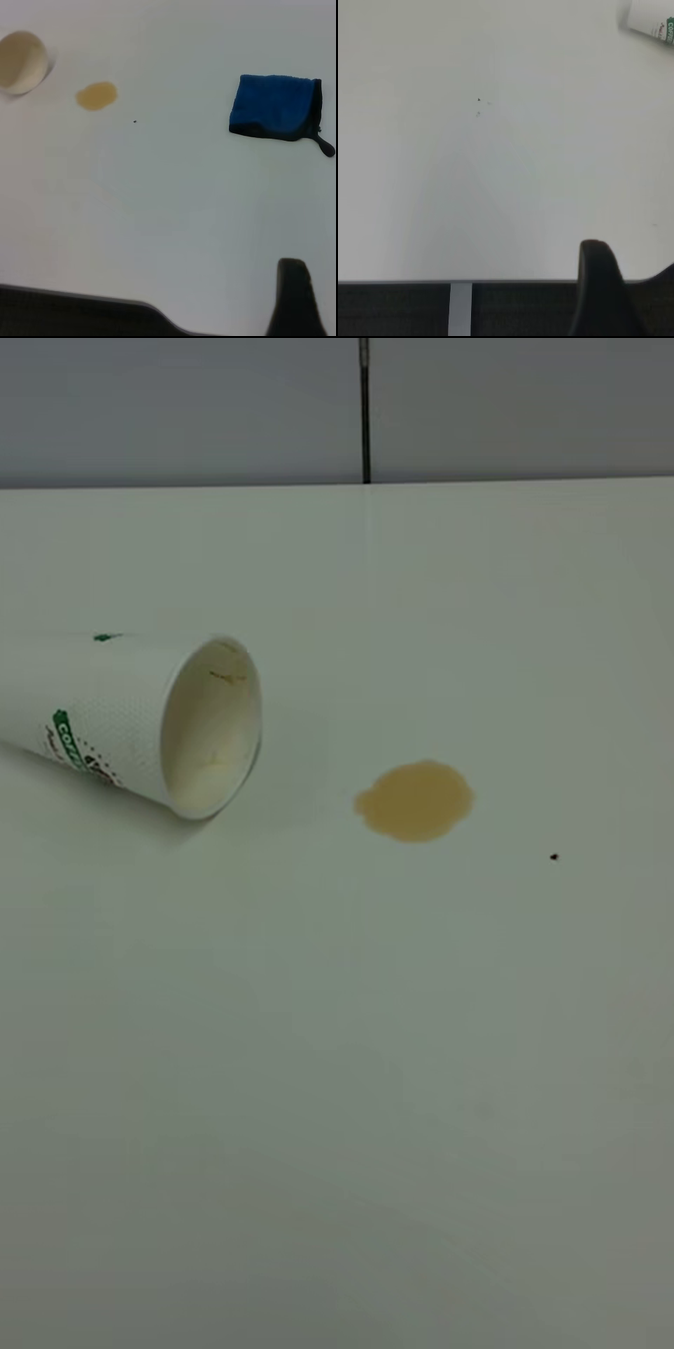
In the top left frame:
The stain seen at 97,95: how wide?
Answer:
58 mm.
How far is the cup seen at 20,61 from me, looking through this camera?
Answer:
636 mm.
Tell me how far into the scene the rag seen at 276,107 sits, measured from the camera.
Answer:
596 mm.
